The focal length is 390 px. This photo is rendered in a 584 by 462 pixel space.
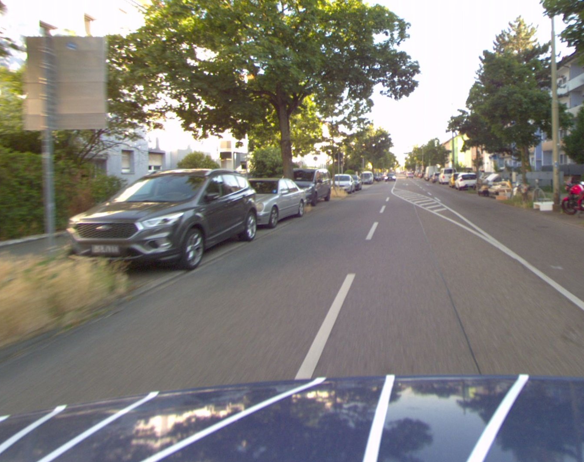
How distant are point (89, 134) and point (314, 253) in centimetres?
446

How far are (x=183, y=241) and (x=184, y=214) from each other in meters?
0.54

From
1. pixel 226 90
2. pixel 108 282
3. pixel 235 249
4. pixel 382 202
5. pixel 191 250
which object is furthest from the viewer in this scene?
pixel 382 202

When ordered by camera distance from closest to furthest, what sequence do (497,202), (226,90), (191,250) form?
(191,250)
(226,90)
(497,202)

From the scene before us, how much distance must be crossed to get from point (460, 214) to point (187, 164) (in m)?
20.1

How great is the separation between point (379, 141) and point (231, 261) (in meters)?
51.9

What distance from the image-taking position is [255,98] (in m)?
17.6

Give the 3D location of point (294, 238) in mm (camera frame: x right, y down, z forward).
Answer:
(178, 162, 10678)

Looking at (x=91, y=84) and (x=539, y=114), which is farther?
(x=539, y=114)

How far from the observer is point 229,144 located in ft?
115

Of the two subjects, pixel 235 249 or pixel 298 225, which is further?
pixel 298 225

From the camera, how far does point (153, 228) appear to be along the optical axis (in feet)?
22.0

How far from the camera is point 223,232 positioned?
8504 mm

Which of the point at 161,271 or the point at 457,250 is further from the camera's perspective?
the point at 457,250

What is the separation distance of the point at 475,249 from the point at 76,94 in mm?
6959

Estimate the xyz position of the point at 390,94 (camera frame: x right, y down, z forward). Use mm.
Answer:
(4353, -5977, 16334)

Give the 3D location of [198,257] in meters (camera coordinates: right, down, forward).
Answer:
(-1.47, 0.41, 7.49)

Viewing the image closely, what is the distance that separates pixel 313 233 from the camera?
11.3m

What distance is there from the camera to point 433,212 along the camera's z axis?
14.5m

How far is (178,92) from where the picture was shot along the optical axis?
1199 centimetres

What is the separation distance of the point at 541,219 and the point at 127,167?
2327 centimetres

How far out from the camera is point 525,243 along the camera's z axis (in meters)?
7.93

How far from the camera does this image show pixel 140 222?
6796 millimetres
